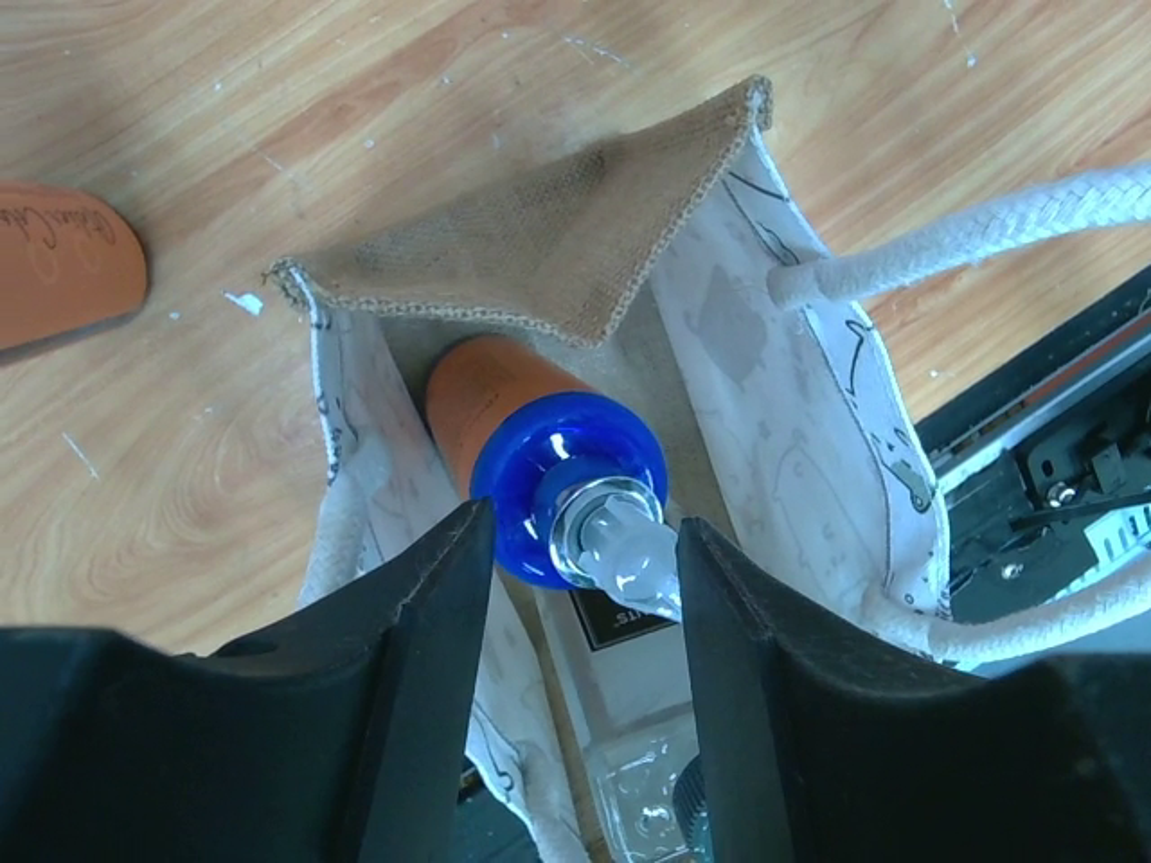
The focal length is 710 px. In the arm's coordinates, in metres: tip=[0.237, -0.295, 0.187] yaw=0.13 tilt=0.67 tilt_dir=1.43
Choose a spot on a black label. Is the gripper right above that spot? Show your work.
Black label: at (608, 624)
Spot straight below the gripper: (577, 515)
Offset right in the image: about 0.025 m
Offset up in the image: about -0.066 m
Image right, in the arm's axes = (cos(yaw), sin(yaw)) = (cos(0.13), sin(0.13)) = (0.992, 0.130)
Image up, in the arm's axes = (-sin(yaw), cos(yaw)) = (-0.130, 0.992)
Move = offset right * image right + offset up * image up = 0.025 * (0.992, 0.130) + (-0.066) * (-0.130, 0.992) = (0.033, -0.062) m
Target = tip + move = (0.237, -0.295) + (0.033, -0.062) = (0.270, -0.357) m
Length of the move = sqrt(0.033^2 + (-0.062)^2) = 0.070 m
Lined up (within 0.02 m)? 0.070 >= 0.02, so no
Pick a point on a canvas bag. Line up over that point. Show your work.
Canvas bag: at (660, 232)
Spot straight below the gripper: (577, 515)
Offset right in the image: about 0.021 m
Offset up in the image: about 0.062 m
Image right, in the arm's axes = (cos(yaw), sin(yaw)) = (cos(0.13), sin(0.13)) = (0.992, 0.130)
Image up, in the arm's axes = (-sin(yaw), cos(yaw)) = (-0.130, 0.992)
Move = offset right * image right + offset up * image up = 0.021 * (0.992, 0.130) + 0.062 * (-0.130, 0.992) = (0.013, 0.064) m
Target = tip + move = (0.237, -0.295) + (0.013, 0.064) = (0.250, -0.231) m
Length of the move = sqrt(0.013^2 + 0.064^2) = 0.065 m
Lined up before moving (within 0.02 m)? 0.065 >= 0.02, so no
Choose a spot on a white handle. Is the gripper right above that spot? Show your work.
White handle: at (1092, 198)
Spot straight below the gripper: (577, 515)
Offset right in the image: about 0.077 m
Offset up in the image: about 0.067 m
Image right, in the arm's axes = (cos(yaw), sin(yaw)) = (cos(0.13), sin(0.13)) = (0.992, 0.130)
Image up, in the arm's axes = (-sin(yaw), cos(yaw)) = (-0.130, 0.992)
Move = offset right * image right + offset up * image up = 0.077 * (0.992, 0.130) + 0.067 * (-0.130, 0.992) = (0.068, 0.076) m
Target = tip + move = (0.237, -0.295) + (0.068, 0.076) = (0.305, -0.219) m
Length of the move = sqrt(0.068^2 + 0.076^2) = 0.102 m
Lined up (within 0.02 m)? 0.102 >= 0.02, so no
